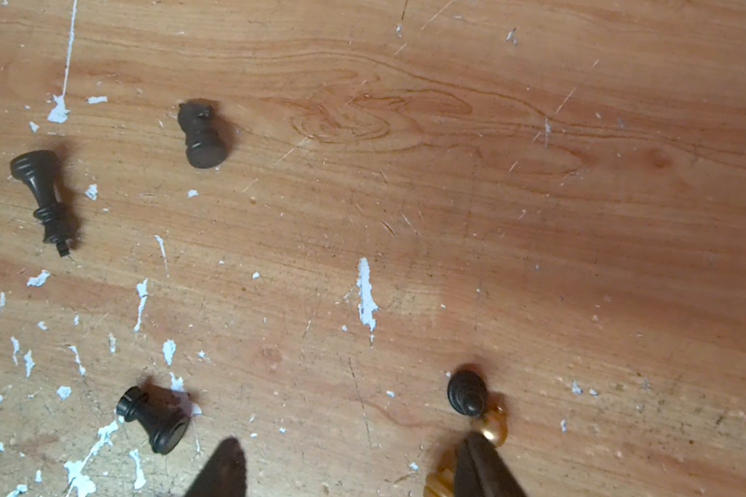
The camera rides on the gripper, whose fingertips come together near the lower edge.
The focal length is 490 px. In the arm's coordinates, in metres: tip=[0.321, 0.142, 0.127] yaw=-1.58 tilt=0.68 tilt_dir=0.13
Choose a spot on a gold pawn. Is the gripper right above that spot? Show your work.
Gold pawn: pixel (439, 490)
Spot straight below the gripper: (386, 372)
Offset right in the picture ~ 0.021 m
Offset up in the picture ~ -0.037 m
Picture right, in the arm's axes = (cos(yaw), sin(yaw)) = (cos(-1.58), sin(-1.58)) = (-0.009, -1.000)
Picture up, in the arm's axes = (-sin(yaw), cos(yaw)) = (1.000, -0.009)
Move = offset right * picture right + offset up * picture up = 0.021 * (-0.009, -1.000) + (-0.037) * (1.000, -0.009) = (-0.037, -0.021) m
New position = tip + move = (0.321, 0.142) + (-0.037, -0.021) = (0.284, 0.121) m
Length of the move = sqrt((-0.037)**2 + (-0.021)**2) = 0.043 m
Lined up (within 0.02 m)? 0.043 >= 0.02, so no
